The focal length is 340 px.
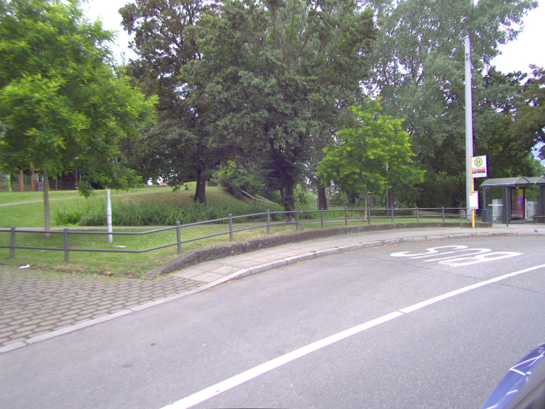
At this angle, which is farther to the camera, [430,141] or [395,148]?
[430,141]

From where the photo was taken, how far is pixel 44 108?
7948 millimetres

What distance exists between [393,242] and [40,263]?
10086 mm

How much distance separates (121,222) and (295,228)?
9.94m

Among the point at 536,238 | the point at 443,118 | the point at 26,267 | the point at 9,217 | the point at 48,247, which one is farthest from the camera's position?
the point at 443,118

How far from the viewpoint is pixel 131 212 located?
1717 cm

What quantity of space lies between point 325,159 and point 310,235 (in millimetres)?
9543

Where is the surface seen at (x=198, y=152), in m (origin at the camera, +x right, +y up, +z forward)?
(-4.54, 3.06, 20.42)

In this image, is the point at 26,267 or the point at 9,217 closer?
the point at 26,267

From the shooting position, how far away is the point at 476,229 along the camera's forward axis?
49.1 ft

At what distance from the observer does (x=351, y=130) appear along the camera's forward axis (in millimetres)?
19246

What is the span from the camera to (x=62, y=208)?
56.4ft

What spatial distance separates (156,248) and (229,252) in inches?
66.0

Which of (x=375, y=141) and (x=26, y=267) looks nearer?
(x=26, y=267)

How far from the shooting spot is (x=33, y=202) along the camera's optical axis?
19611mm

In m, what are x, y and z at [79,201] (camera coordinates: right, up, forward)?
(-12.46, 0.20, 21.05)

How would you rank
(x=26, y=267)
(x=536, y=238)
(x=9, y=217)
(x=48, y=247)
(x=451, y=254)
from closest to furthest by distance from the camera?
(x=26, y=267), (x=48, y=247), (x=451, y=254), (x=536, y=238), (x=9, y=217)

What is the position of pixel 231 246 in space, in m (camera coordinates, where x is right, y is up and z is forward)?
(-0.98, -0.96, 8.00)

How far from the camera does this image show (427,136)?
27.4 m

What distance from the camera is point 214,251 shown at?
752cm

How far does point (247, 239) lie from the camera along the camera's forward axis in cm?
880

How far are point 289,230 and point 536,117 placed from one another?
21689mm

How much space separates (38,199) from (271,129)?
1846 cm
